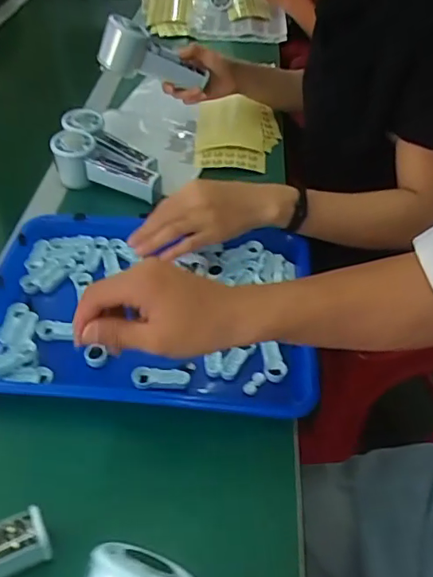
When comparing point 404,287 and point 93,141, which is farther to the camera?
point 93,141

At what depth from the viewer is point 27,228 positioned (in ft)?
1.858

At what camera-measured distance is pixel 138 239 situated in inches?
20.32

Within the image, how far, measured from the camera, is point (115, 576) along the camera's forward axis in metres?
0.237

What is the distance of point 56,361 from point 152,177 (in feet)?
0.913

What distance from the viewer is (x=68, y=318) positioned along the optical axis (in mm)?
515

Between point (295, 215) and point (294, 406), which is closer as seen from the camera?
point (294, 406)

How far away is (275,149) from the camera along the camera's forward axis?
2.521 ft

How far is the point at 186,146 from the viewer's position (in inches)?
29.77

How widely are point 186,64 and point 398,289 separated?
0.472 metres

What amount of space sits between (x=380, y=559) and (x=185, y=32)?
1.027 metres

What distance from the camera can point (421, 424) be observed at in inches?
49.14

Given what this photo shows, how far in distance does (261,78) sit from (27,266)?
0.459 metres

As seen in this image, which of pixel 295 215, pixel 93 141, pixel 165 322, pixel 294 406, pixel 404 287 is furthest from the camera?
pixel 93 141

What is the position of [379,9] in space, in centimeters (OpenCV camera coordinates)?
(17.7, -30.3, 56.0)

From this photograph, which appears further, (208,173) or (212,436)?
(208,173)

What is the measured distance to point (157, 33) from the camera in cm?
102.5

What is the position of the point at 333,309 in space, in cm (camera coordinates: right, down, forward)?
(8.3, 1.5, 36.1)

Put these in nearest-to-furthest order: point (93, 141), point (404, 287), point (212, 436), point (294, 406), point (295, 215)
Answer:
point (404, 287)
point (294, 406)
point (212, 436)
point (295, 215)
point (93, 141)

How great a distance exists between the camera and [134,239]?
1.707 ft

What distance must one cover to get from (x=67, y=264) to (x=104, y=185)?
0.153 metres

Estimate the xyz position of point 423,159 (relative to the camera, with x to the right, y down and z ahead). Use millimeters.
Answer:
(206, -128, 511)

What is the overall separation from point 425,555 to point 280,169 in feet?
1.706
